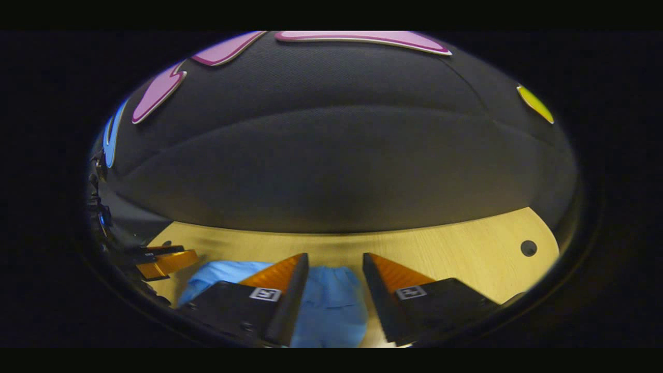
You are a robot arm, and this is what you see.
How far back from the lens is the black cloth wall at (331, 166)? ~16.2 centimeters
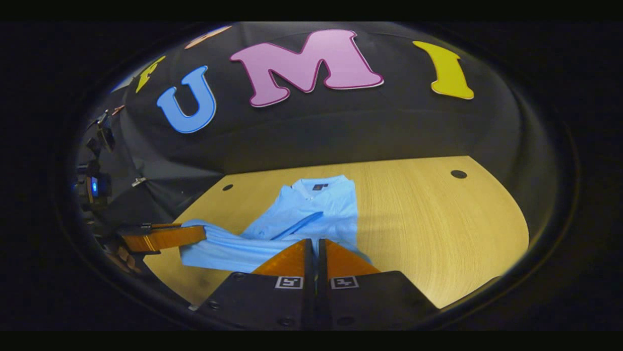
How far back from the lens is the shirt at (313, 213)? ~35.3 centimeters
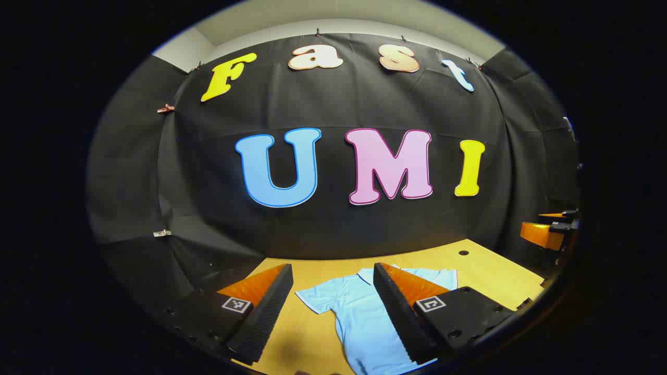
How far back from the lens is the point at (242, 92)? ~51.0 centimeters
